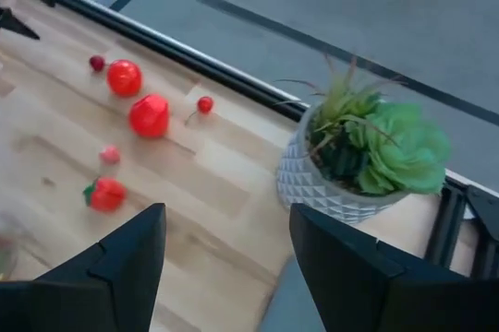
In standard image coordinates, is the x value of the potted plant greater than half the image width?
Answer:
Yes
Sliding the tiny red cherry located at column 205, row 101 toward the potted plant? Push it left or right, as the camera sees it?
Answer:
Right
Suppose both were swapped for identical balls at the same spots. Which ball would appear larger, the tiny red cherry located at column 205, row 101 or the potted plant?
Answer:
The potted plant
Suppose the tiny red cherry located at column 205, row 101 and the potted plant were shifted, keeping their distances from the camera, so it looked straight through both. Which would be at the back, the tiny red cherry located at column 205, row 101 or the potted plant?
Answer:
The tiny red cherry
